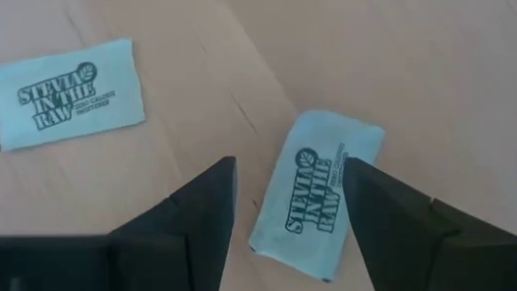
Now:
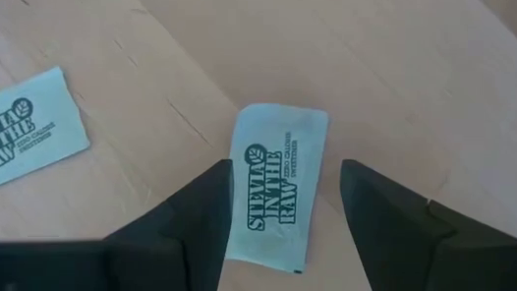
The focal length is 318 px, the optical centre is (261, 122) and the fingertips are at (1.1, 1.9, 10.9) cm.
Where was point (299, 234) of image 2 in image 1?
[334, 243]
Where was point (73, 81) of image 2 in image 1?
[140, 55]
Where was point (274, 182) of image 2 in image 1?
[319, 189]
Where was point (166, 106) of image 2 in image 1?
[226, 98]
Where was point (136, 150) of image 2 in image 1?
[187, 134]
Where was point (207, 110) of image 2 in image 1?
[266, 108]
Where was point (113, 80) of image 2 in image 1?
[178, 61]
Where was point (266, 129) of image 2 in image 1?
[321, 136]
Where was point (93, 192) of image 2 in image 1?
[139, 166]
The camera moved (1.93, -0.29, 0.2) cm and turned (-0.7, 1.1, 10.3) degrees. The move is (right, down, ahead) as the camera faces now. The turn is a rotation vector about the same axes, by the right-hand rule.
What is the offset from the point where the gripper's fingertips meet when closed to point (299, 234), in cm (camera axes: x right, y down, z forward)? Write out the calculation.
Match in image 1: (334, 243)
Lens distortion: small
With the camera's turn undone = (334, 243) rotated by (0.7, -1.1, -10.3) degrees = (347, 224)
Disparity in x = 347 - 299 = 48 px
Pixels from centre = 347 - 261 = 86 px
Depth = (focal length * move right - pixels from centre * move ahead) / disparity = (318 * 1.93 - 86 * 0.2) / 48 = (613.74 - 17.2) / 48 = 596.54 / 48 = 12.4 cm
Right of the camera = (x - centre x) * depth / focal length = (299 - 261) * 12.4 / 318 = 1.5 cm
Down from the camera = (y - centre y) * depth / focal length = (234 - 122) * 12.4 / 318 = 4.4 cm
From the fingertips = (right, down, depth) - fingertips = (1.5, 4.4, 12.4) - (1.1, 1.9, 10.9) = (0.4, 2.5, 1.5) cm
Would closing now pinch that exact spot? no
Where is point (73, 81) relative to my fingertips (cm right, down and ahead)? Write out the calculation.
Match in image 1: (140, 55)
Lens distortion: small
With the camera's turn undone = (140, 55) rotated by (0.7, -1.1, -10.3) degrees = (122, 74)
Disparity in x = 122 - 73 = 49 px
Pixels from centre = 122 - 261 = -139 px
Depth = (focal length * move right - pixels from centre * move ahead) / disparity = (318 * 1.93 - (-139) * 0.2) / 49 = (613.74 - (-27.8)) / 49 = 641.54 / 49 = 13.1 cm
Right of the camera = (x - centre x) * depth / focal length = (73 - 261) * 13.1 / 318 = -7.7 cm
Down from the camera = (y - centre y) * depth / focal length = (81 - 122) * 13.1 / 318 = -1.7 cm
From the fingertips = (right, down, depth) - fingertips = (-7.7, -1.7, 13.1) - (1.1, 1.9, 10.9) = (-8.8, -3.6, 2.2) cm
Would closing now pinch that exact spot? no
